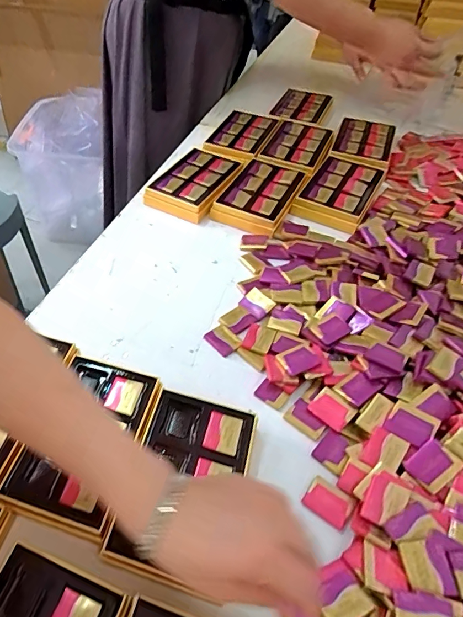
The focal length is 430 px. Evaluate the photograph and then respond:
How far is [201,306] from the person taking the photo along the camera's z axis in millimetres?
580

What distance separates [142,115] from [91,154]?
54.2cm

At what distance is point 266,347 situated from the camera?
53.4 centimetres

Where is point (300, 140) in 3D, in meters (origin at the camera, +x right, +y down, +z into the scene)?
(0.121, -0.324, 0.884)

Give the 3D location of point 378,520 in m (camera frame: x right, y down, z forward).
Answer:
(0.123, 0.186, 0.405)

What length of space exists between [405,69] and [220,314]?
63.3 cm

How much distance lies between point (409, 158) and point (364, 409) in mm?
619

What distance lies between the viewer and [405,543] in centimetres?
38.2

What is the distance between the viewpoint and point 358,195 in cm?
76.5

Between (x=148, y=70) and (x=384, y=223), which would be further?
(x=148, y=70)

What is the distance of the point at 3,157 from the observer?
7.899 ft

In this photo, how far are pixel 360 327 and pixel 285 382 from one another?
12.4 cm

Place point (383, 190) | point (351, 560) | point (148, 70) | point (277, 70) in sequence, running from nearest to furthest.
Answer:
point (351, 560), point (383, 190), point (148, 70), point (277, 70)

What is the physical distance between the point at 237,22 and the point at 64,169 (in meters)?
0.894

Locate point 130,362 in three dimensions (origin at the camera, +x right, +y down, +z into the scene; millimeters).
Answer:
(-126, 66, 509)

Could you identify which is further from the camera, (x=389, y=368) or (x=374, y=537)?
(x=389, y=368)

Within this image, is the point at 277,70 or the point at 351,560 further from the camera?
the point at 277,70

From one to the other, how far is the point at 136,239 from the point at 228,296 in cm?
18.8

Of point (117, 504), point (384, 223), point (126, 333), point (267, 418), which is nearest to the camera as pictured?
point (117, 504)

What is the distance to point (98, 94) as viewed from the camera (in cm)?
166.9

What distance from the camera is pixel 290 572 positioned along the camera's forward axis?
0.872 ft

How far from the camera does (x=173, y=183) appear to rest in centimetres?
73.5

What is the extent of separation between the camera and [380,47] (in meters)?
0.899
